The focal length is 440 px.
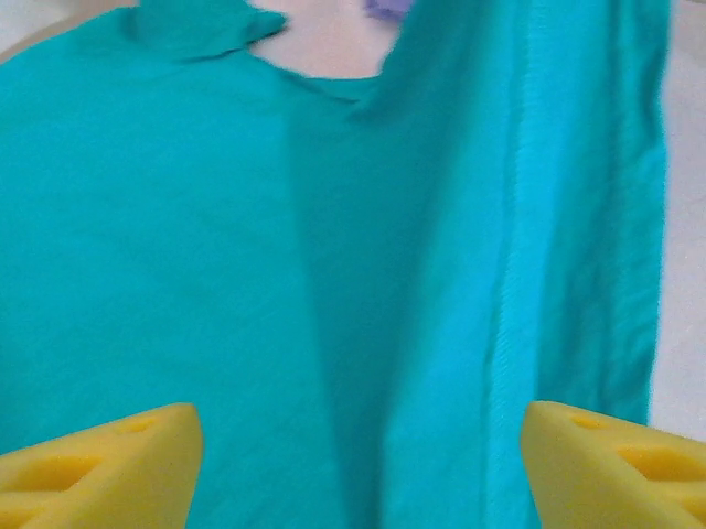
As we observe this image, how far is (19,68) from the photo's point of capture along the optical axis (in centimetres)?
38.1

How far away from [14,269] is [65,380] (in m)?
0.10

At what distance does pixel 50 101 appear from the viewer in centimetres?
36.5

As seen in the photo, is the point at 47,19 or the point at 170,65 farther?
the point at 47,19

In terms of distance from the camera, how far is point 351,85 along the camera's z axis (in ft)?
1.23

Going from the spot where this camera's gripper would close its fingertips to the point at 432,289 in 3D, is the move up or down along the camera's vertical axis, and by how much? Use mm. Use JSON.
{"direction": "up", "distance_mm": 25}

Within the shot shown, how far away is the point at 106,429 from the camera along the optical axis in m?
0.08

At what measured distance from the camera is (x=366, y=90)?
368mm

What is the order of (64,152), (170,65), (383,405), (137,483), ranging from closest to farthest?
(137,483) < (383,405) < (64,152) < (170,65)

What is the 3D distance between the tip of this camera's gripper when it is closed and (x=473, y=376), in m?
0.09

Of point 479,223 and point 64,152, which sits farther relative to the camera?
point 64,152

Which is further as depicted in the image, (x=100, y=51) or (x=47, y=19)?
(x=47, y=19)

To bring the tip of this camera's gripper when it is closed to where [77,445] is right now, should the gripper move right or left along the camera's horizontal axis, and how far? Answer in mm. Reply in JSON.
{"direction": "left", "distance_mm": 49}

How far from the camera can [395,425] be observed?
0.18 metres

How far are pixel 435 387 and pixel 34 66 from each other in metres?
0.44

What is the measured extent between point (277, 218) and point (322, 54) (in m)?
0.20

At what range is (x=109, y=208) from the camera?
30.6 cm

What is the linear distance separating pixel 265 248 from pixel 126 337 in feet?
0.32

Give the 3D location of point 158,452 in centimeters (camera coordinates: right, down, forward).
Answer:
(-3.5, 3.4, 7.7)

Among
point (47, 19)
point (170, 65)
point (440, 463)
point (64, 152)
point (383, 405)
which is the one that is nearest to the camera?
point (440, 463)

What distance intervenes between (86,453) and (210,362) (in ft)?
0.57

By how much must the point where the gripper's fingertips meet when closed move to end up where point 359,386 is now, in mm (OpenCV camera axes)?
(1, 31, 138)

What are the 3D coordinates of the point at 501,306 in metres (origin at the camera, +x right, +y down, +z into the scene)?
(0.056, 0.016, 0.163)

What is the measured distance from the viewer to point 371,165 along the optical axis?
12.40 inches

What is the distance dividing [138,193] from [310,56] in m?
0.20

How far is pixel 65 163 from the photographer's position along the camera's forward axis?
1.084ft

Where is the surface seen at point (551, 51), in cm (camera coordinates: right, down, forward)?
(6.6, -7.1, 14.3)
